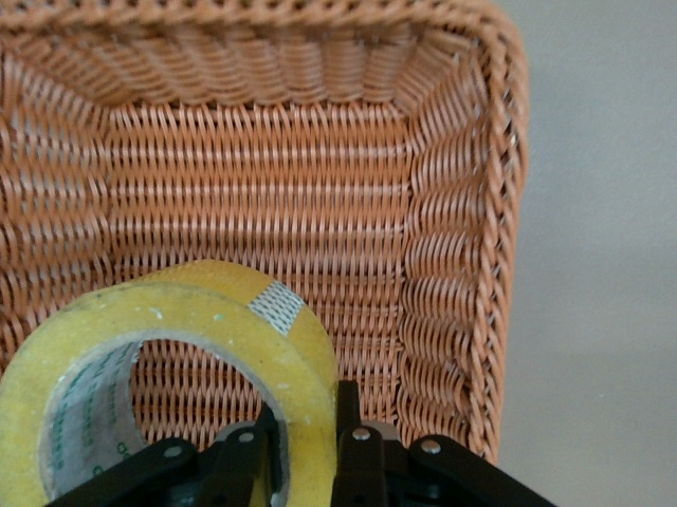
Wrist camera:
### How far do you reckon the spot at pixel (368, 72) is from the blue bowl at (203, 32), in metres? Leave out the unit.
Not in this picture.

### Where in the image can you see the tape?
(201, 338)

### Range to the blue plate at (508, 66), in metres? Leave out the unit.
Not in the image.

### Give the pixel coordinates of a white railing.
Not visible.

